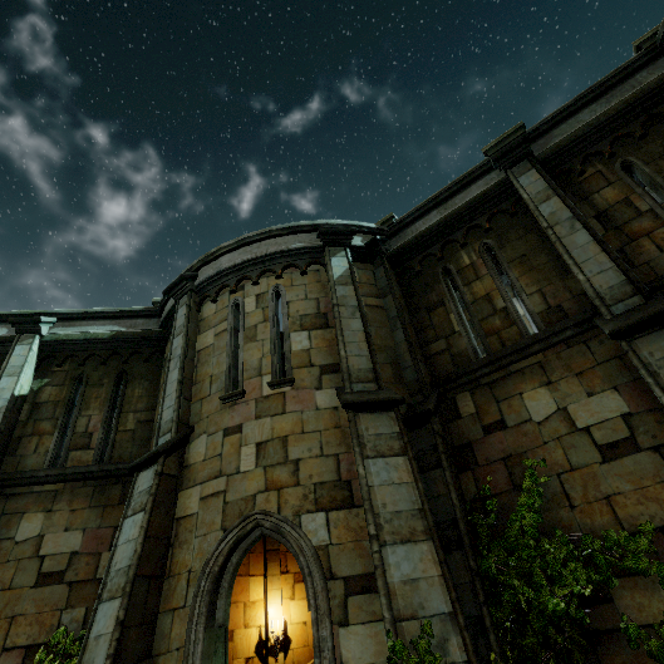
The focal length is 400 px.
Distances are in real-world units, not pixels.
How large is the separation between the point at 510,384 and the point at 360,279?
3976 mm

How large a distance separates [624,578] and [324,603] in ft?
11.9

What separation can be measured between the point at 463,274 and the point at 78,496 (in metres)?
9.39

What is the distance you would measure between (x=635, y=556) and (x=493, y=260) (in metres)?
7.86

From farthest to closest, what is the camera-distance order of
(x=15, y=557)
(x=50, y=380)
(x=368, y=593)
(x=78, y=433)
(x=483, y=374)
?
(x=50, y=380) > (x=78, y=433) > (x=15, y=557) > (x=483, y=374) > (x=368, y=593)

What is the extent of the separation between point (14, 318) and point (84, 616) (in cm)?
715

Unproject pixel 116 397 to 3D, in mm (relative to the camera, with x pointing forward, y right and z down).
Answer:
(10239, -5484, 1635)

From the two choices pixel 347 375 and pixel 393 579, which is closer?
pixel 393 579

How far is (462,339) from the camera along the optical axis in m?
7.92

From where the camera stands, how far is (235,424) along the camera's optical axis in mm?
7449

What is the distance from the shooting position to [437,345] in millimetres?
8219

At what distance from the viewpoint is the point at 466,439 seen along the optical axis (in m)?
6.97

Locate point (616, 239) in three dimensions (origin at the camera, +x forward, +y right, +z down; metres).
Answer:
(6.79, 4.84, -1.59)

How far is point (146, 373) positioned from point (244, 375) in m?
4.03

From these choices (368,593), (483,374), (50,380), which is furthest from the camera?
(50,380)

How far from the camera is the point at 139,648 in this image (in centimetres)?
578

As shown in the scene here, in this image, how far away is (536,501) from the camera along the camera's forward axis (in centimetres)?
573

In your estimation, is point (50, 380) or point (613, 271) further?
point (50, 380)

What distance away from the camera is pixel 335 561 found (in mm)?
5723

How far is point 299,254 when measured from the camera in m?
9.46

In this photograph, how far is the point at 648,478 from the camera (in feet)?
17.0

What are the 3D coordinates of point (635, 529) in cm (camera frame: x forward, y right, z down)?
(506, 371, 240)

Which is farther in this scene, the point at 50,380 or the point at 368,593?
the point at 50,380
